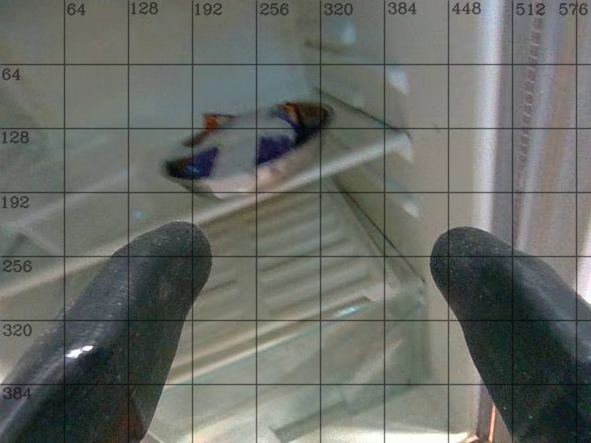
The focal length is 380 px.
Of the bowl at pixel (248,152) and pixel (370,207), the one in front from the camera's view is the bowl at pixel (248,152).
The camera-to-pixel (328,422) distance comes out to 0.554 metres.
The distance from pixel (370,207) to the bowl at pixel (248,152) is 0.181 metres.
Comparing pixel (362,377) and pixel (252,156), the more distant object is pixel (362,377).
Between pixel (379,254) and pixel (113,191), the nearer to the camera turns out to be pixel (113,191).
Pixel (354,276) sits 0.446 metres from the camera.
